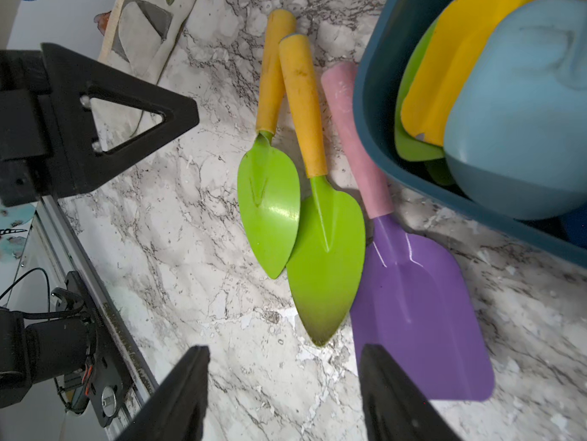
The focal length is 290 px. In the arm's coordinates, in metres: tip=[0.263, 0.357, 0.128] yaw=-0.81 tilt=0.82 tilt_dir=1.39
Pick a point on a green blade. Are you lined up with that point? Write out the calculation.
Green blade: at (324, 266)
Going straight down, the gripper lands at: (368, 312)
Gap right in the picture ≈ -0.032 m
Gap up in the picture ≈ 0.027 m
Picture right, in the arm's axes = (cos(yaw), sin(yaw)) = (cos(-0.81), sin(-0.81)) = (0.689, -0.724)
Picture up, in the arm's axes = (-sin(yaw), cos(yaw)) = (0.724, 0.689)
Move = gap right · picture right + gap up · picture up = -0.032 · (0.689, -0.724) + 0.027 · (0.724, 0.689) = (-0.002, 0.042) m
Goal = tip + move = (0.263, 0.357) + (-0.002, 0.042) = (0.261, 0.399) m
Length of the move = √((-0.002)² + 0.042²) = 0.042 m
Lined up (within 0.02 m)? 0.042 ≥ 0.02, so no
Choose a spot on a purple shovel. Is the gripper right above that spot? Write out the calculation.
Purple shovel: at (412, 309)
Going straight down, the gripper lands at: (368, 312)
Gap right in the picture ≈ 0.025 m
Gap up in the picture ≈ 0.003 m
Picture right, in the arm's axes = (cos(yaw), sin(yaw)) = (cos(-0.81), sin(-0.81)) = (0.689, -0.724)
Picture up, in the arm's axes = (-sin(yaw), cos(yaw)) = (0.724, 0.689)
Move = gap right · picture right + gap up · picture up = 0.025 · (0.689, -0.724) + 0.003 · (0.724, 0.689) = (0.019, -0.016) m
Goal = tip + move = (0.263, 0.357) + (0.019, -0.016) = (0.282, 0.341) m
Length of the move = √(0.019² + (-0.016)²) = 0.025 m
Lined up (within 0.02 m)? 0.025 ≥ 0.02, so no
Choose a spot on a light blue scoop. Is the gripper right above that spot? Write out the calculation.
Light blue scoop: at (571, 85)
Going straight down, the gripper lands at: (368, 312)
Gap right in the picture ≈ 0.098 m
Gap up in the picture ≈ 0.099 m
Picture right, in the arm's axes = (cos(yaw), sin(yaw)) = (cos(-0.81), sin(-0.81)) = (0.689, -0.724)
Picture up, in the arm's axes = (-sin(yaw), cos(yaw)) = (0.724, 0.689)
Move = gap right · picture right + gap up · picture up = 0.098 · (0.689, -0.724) + 0.099 · (0.724, 0.689) = (0.139, -0.003) m
Goal = tip + move = (0.263, 0.357) + (0.139, -0.003) = (0.402, 0.354) m
Length of the move = √(0.139² + (-0.003)²) = 0.139 m
Lined up (within 0.02 m)? 0.139 ≥ 0.02, so no
